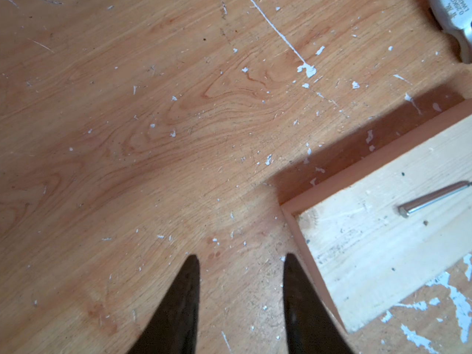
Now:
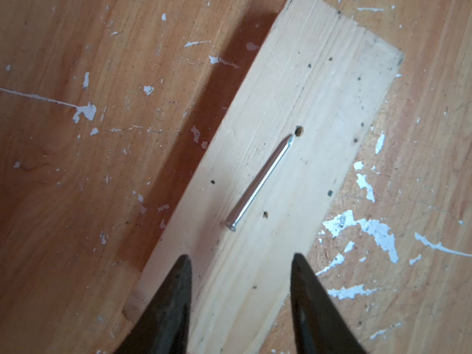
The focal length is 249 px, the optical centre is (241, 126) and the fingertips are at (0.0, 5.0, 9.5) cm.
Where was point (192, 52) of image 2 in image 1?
[396, 82]
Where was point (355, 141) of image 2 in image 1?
out of view
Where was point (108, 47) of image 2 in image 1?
[345, 41]
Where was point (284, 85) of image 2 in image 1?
out of view
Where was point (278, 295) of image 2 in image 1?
[406, 288]
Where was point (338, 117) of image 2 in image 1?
out of view
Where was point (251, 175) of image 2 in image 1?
[429, 188]
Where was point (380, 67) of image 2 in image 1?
out of view
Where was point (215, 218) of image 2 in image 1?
[391, 199]
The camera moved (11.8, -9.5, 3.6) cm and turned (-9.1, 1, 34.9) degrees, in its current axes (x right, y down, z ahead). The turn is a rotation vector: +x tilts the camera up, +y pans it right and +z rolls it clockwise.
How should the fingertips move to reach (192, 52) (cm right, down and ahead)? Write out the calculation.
In image 1: (396, 82)
Lens distortion: small
Without the rotation = (396, 82) rotated by (9.1, -1, -34.9) degrees = (333, -44)
Parallax in x = 333 - 192 = 141 px
Pixels from centre = 333 - 241 = 92 px
Depth = (focal length * move right - pixels from centre * move ahead) / parallax = (249 * 11.8 - 92 * 3.6) / 141 = (2938.2 - 331.2) / 141 = 2607 / 141 = 18.5 cm
Right of the camera ~ -3.6 cm
Down from the camera ~ -5.1 cm
From the fingertips = (right, down, depth) - fingertips = (-3.6, -5.1, 18.5) - (0.0, 5.0, 9.5) = (-3.6, -10.1, 9.0) cm
Between the fingers? no
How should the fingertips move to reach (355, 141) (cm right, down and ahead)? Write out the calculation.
In image 1: out of view, so can't triangulate
Estimated depth ~ 14.7 cm
Right of the camera = (x - centre x) * depth / focal length = (355 - 241) * 14.7 / 249 = 6.7 cm
Down from the camera = (y - centre y) * depth / focal length = (141 - 126) * 14.7 / 249 = 0.9 cm
From the fingertips = (right, down, depth) - fingertips = (6.7, 0.9, 14.7) - (0.0, 5.0, 9.5) = (6.7, -4.1, 5.2) cm
Between the fingers? no
